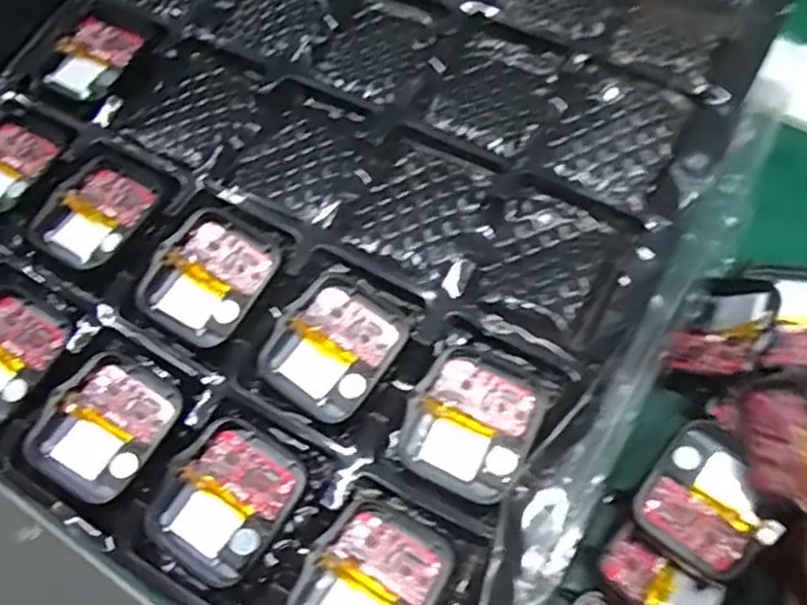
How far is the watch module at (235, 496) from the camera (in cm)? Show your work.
Edges: (273, 441), (179, 565)
True size ≈ 4.6 cm
Size in pixels = √((273 - 179)² + (565 - 441)²) = 156 px
Focal length ≈ 700 px
Depth = focal length × true size / size in pixels = 700 × 4.6 / 156 = 20.6 cm
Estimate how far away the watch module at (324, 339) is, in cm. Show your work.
Edges: (373, 288), (291, 403)
True size ≈ 4.5 cm
Size in pixels = √((373 - 291)² + (403 - 288)²) = 141 px
Depth = focal length × true size / size in pixels = 700 × 4.5 / 141 = 22.3 cm
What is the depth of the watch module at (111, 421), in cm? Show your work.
Edges: (156, 366), (62, 489)
True size ≈ 4.9 cm
Size in pixels = √((156 - 62)² + (489 - 366)²) = 155 px
Depth = focal length × true size / size in pixels = 700 × 4.9 / 155 = 22.1 cm
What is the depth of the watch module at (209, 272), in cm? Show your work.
Edges: (247, 226), (170, 333)
True size ≈ 4.3 cm
Size in pixels = √((247 - 170)² + (333 - 226)²) = 132 px
Depth = focal length × true size / size in pixels = 700 × 4.3 / 132 = 22.8 cm
